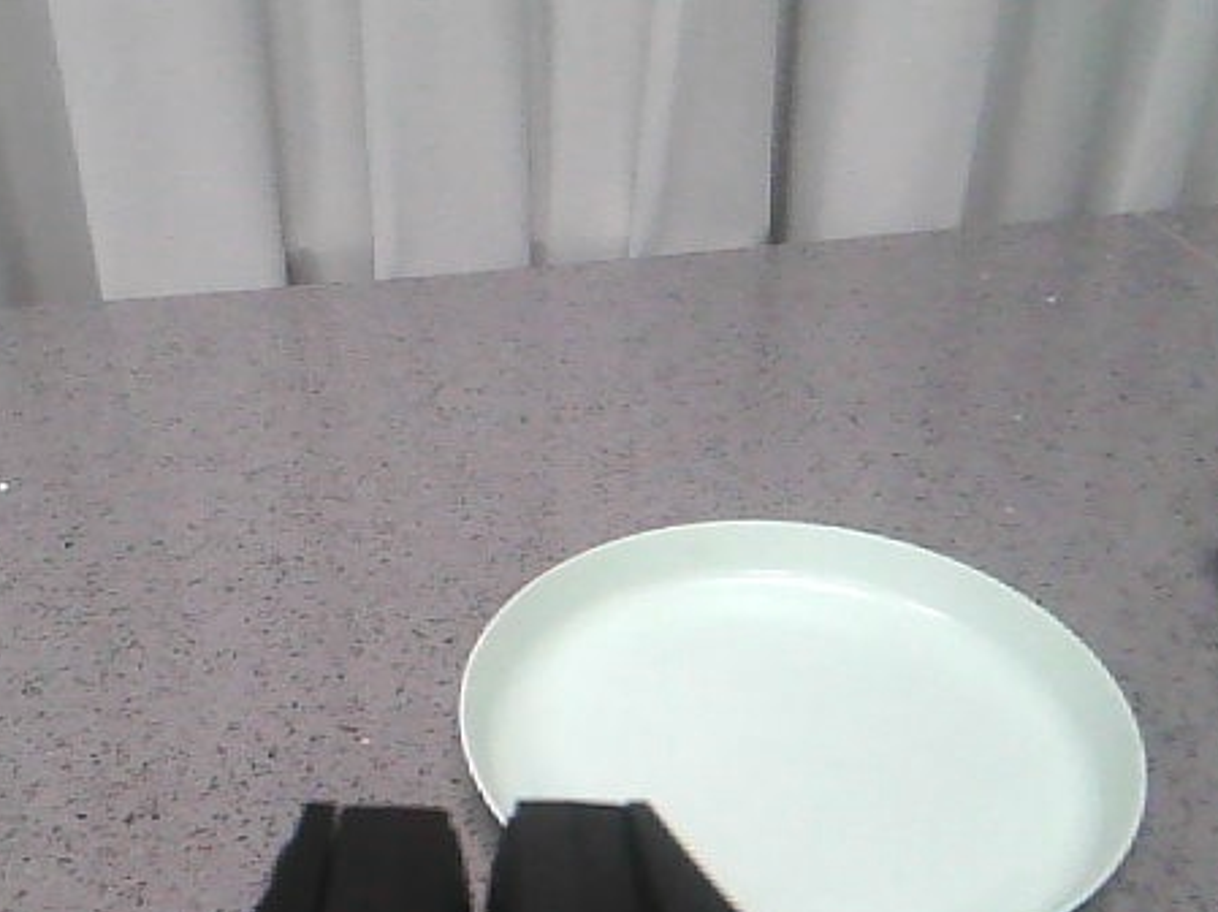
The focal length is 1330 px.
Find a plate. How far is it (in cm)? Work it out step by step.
Position in the image: (885, 750)
Endpoints: (530, 586), (1101, 881)
Span in pixels = sqrt((1101 - 530)^2 + (881 - 586)^2) = 643 px
Real span ≈ 18.2 cm
Distance = focal length * real span / span in pixels = 1330 * 18.2 / 643 = 37.6 cm
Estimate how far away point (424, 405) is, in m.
0.572
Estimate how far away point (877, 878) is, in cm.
34.4
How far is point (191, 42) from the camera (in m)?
0.614
